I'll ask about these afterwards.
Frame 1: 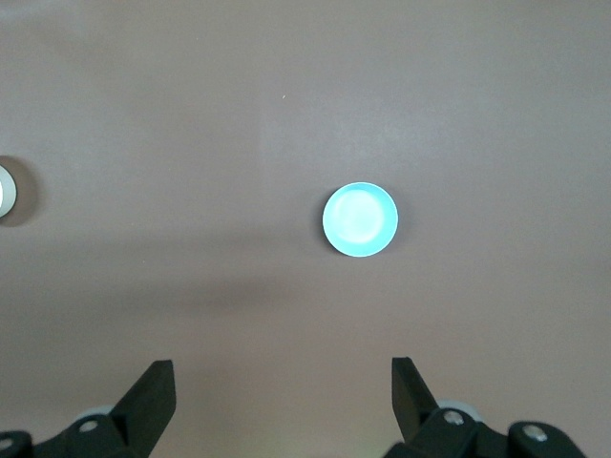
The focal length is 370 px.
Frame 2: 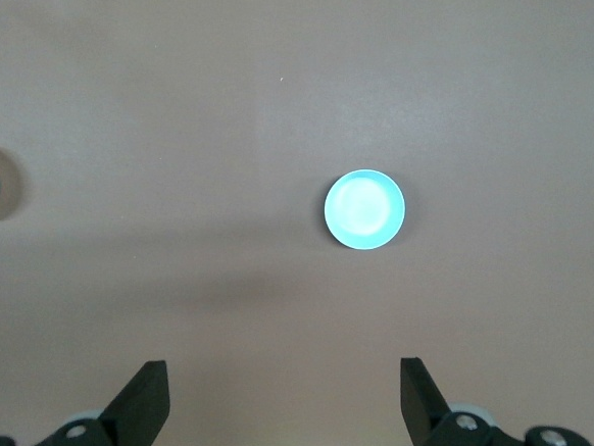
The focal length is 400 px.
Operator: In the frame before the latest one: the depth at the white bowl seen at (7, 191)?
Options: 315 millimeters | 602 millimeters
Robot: 602 millimeters
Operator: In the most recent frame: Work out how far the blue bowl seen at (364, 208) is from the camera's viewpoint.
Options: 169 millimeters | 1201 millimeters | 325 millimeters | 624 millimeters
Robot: 624 millimeters
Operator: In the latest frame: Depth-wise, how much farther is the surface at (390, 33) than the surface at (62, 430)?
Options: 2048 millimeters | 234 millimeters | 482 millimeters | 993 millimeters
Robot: 482 millimeters
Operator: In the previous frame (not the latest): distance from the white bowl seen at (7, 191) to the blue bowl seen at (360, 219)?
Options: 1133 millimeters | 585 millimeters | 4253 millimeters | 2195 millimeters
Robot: 585 millimeters
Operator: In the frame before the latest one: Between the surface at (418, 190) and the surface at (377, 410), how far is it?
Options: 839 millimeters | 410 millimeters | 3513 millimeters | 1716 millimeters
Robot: 410 millimeters
